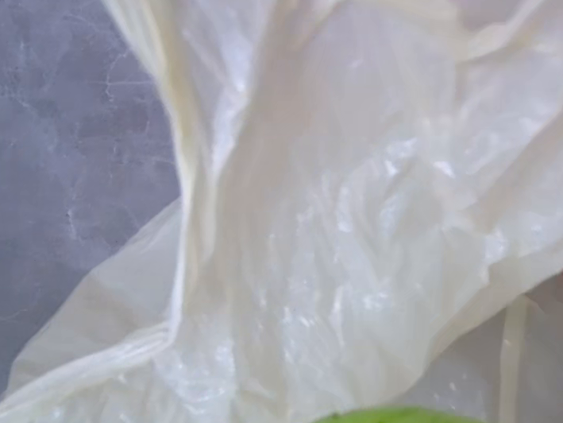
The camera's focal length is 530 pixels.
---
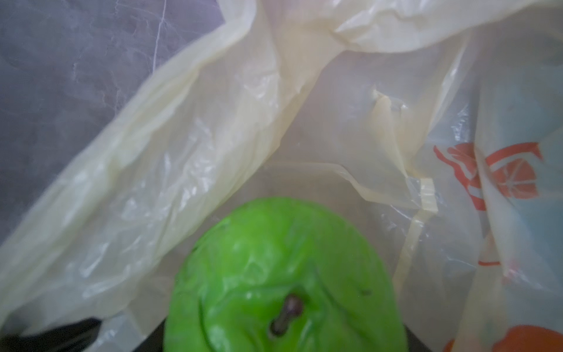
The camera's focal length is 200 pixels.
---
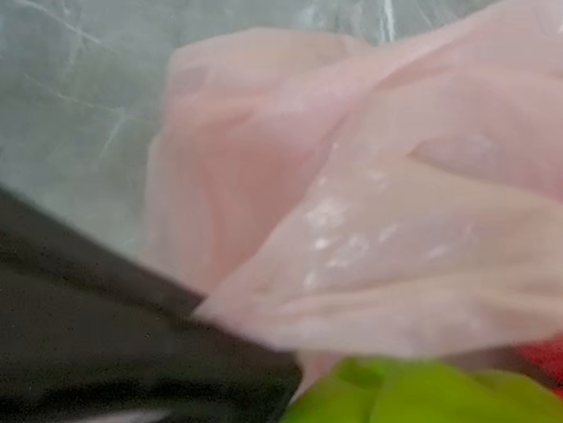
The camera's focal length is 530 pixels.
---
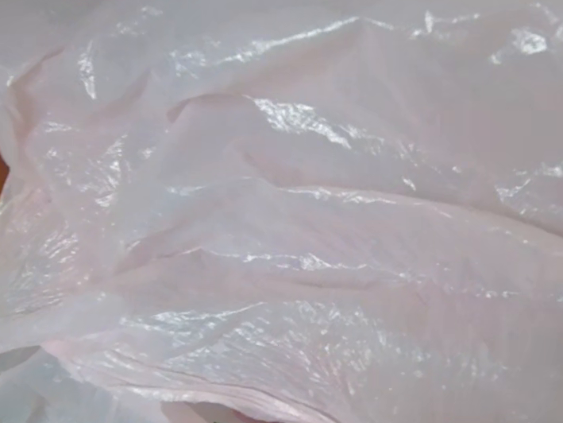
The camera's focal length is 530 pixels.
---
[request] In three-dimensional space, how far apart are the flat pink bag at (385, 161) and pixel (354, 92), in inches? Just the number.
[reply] 0.8
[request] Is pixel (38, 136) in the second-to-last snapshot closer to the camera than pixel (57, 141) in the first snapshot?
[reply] yes
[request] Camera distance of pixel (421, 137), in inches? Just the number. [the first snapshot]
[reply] 3.3
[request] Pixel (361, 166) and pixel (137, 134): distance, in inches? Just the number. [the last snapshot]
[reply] 2.8
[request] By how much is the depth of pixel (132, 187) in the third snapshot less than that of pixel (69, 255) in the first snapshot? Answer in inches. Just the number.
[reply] 2.9
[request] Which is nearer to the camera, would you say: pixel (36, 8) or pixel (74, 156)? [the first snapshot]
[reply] pixel (74, 156)
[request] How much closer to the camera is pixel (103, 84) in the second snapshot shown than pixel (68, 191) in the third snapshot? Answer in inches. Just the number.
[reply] 2.4
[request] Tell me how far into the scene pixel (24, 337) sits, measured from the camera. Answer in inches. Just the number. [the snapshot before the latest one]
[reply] 2.3
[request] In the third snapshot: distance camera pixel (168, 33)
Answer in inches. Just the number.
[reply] 10.1
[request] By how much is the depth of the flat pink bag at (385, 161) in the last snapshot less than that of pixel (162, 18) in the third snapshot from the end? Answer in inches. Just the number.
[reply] 1.7
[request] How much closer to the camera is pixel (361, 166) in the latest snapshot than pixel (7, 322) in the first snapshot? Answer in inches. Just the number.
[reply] 5.3
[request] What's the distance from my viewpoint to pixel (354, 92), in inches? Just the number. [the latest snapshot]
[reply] 6.5
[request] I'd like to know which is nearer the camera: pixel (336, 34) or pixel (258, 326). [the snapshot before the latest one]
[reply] pixel (258, 326)
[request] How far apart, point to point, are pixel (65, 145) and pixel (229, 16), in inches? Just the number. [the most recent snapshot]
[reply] 2.5
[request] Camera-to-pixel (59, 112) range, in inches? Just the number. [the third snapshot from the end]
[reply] 6.5
